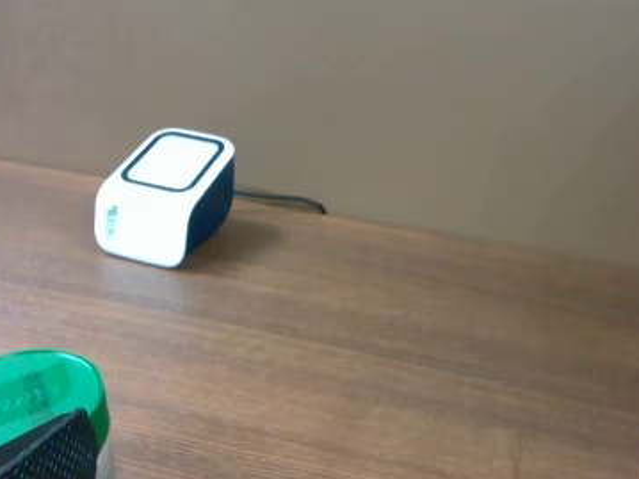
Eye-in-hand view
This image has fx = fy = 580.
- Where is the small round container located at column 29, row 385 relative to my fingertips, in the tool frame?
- 5.6 in left, 3.4 in down and 4.6 in forward
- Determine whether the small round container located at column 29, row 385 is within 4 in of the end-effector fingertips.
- No
